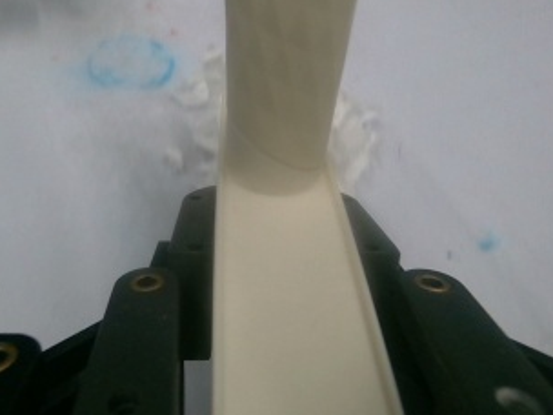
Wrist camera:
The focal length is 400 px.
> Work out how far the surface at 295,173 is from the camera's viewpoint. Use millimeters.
Approx. 96 mm.
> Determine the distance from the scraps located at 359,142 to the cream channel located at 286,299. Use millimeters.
Approx. 158 mm.
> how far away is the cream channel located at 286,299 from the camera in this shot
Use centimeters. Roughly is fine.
Approx. 8 cm.
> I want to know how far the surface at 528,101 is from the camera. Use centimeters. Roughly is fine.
Approx. 26 cm.
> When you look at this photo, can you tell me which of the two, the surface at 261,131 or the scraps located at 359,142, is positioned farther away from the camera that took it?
The scraps located at 359,142.
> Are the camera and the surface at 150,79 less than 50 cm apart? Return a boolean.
True
